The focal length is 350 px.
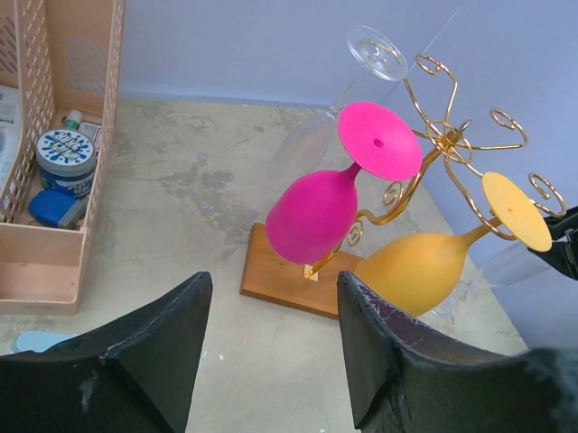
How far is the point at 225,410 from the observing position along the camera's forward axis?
1.385ft

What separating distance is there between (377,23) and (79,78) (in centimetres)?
59.2

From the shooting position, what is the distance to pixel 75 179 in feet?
1.439

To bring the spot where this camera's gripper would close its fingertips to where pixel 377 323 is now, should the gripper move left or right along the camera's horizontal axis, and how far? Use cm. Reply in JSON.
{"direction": "right", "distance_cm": 2.9}

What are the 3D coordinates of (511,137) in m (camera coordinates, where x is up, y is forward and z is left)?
(0.176, 0.745, -0.467)

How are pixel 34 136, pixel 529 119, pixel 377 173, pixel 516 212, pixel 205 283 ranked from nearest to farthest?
pixel 205 283, pixel 377 173, pixel 516 212, pixel 34 136, pixel 529 119

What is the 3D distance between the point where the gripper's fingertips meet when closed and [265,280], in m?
0.378

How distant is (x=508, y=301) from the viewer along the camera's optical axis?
2.579 ft

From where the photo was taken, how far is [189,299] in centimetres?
11.4

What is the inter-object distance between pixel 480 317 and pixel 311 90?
2.060 feet

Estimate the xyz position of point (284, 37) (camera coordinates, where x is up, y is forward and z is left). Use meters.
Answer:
(0.357, 0.684, 0.019)

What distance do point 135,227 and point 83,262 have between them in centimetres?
10.8

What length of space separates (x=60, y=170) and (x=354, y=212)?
35.5 centimetres

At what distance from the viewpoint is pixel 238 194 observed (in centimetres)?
61.0

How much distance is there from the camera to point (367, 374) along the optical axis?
93 millimetres

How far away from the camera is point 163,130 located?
2.008 ft

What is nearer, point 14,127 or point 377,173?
point 377,173

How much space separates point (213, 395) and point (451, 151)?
38.7 cm

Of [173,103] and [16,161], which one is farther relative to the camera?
[173,103]

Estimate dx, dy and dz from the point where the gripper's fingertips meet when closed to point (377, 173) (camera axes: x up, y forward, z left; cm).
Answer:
(5.8, 10.3, -6.8)

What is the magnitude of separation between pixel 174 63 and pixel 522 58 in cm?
69.1

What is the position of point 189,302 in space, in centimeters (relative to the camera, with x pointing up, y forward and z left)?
(-2.7, 11.4, 3.4)

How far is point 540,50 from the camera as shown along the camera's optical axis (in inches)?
26.95

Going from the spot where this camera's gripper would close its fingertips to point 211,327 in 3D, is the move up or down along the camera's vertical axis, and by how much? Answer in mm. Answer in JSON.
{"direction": "down", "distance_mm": 119}

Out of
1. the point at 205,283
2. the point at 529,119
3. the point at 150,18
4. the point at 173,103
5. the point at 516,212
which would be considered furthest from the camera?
the point at 529,119

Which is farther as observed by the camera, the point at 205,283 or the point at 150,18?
the point at 150,18

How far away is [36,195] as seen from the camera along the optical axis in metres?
0.453
